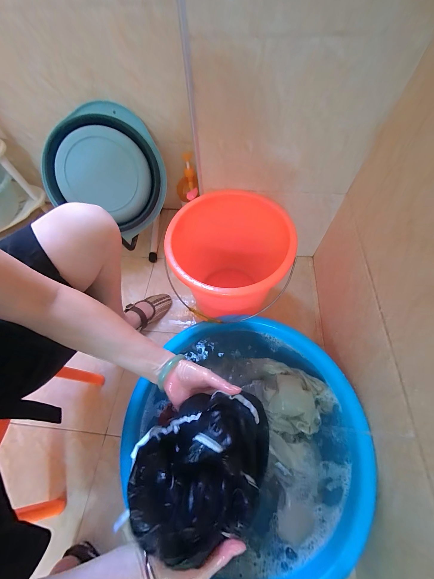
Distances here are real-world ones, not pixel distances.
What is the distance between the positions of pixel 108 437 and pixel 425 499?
66.9 centimetres

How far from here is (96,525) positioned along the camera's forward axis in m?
0.54

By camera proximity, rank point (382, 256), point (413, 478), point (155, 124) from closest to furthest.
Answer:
point (413, 478) < point (382, 256) < point (155, 124)

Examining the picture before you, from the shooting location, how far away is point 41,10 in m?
0.52

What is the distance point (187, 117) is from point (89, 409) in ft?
2.96

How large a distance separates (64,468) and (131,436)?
0.31 meters

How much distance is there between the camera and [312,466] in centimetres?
45.3

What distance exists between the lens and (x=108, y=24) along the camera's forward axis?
0.52m

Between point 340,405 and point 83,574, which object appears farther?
point 340,405

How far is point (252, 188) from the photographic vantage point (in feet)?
2.04

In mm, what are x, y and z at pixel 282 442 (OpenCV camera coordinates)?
(140, 326, 478)

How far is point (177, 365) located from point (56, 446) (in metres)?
0.52

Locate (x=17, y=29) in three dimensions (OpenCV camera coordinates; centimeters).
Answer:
(-49.3, -64.3, 55.1)

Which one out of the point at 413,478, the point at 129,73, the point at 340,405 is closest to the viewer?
the point at 413,478

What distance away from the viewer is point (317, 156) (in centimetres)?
56.7

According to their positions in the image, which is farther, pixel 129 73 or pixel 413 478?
pixel 129 73

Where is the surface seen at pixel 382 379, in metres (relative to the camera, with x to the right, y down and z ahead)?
(0.320, 0.175, 0.432)

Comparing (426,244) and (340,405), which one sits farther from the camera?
(340,405)

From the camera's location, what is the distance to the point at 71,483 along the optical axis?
56.7cm

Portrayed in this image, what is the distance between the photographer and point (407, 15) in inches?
13.90

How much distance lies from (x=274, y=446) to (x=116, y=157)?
0.89 m

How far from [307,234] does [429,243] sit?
1.412 feet

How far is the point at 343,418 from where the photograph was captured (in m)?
0.48
